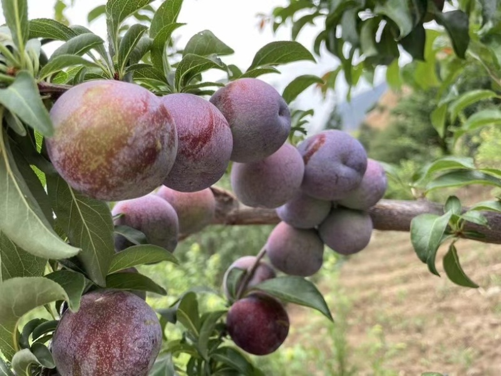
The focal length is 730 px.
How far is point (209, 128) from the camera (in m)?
0.336
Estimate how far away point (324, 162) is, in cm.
46.6
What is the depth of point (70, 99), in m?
0.296
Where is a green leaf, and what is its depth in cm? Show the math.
Pixel: (84, 226)
Edge pixels: (53, 175), (103, 285)
Span in pixels = √((103 - 53)² + (285 - 175)²) = 121 px
Real span ≈ 5.5 cm
Distance from the camera = focal length · real span / span in pixels = 730 · 5.5 / 121 = 33.2 cm
